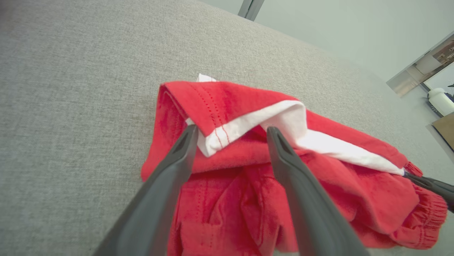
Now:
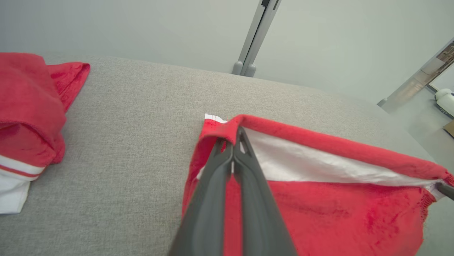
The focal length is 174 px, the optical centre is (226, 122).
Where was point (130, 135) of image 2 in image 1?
[85, 24]
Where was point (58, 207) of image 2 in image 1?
out of view
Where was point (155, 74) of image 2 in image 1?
out of view
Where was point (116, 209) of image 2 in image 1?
[45, 93]
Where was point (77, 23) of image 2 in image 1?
out of view
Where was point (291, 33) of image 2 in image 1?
out of view
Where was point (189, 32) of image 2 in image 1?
out of view
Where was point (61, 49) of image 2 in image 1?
out of view
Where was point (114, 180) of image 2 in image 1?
[50, 63]
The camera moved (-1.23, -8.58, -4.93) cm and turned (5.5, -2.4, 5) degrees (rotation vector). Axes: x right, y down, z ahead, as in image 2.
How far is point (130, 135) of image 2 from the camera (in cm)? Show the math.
Match in image 1: (85, 24)
Lens distortion: too large to triangulate
Depth ≈ 22.8 cm
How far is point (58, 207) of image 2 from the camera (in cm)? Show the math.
Match in image 1: out of view, so can't triangulate
Depth ≈ 15.8 cm
